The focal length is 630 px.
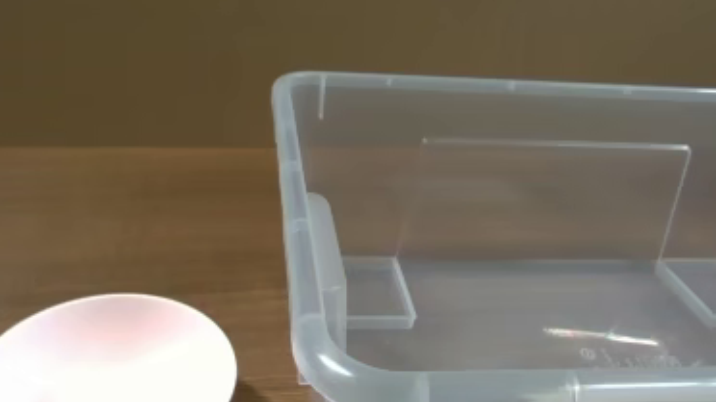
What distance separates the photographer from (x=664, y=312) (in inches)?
17.14

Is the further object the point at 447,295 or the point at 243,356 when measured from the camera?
the point at 447,295

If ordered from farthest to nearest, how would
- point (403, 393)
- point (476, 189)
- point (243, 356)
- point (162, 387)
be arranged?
point (476, 189) > point (243, 356) > point (162, 387) > point (403, 393)

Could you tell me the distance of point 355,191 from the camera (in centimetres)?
41.7

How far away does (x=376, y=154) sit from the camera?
40.8cm

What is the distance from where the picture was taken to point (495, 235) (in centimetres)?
45.0

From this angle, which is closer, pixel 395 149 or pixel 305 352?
pixel 305 352

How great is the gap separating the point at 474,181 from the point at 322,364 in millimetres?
281

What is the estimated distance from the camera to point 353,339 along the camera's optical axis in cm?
37.6

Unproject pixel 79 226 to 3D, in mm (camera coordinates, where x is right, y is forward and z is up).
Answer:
(-213, 464, -19)

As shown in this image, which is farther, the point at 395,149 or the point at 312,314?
the point at 395,149

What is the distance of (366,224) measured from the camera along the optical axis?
431mm

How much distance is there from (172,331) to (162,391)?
32 millimetres

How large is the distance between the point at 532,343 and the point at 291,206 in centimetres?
22.1

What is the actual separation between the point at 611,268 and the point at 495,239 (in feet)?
0.315

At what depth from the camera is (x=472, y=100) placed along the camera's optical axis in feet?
1.321

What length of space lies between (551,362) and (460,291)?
3.11 inches

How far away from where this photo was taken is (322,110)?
0.388 m

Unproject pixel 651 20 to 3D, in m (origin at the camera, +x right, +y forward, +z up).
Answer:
(0.283, 0.643, 0.174)

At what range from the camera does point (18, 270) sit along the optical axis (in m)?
0.407

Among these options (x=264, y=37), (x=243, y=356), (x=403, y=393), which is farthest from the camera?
(x=264, y=37)

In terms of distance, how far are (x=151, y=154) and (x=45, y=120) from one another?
0.332 ft

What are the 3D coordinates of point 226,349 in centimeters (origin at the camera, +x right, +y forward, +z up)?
(-6.2, 28.5, -7.0)
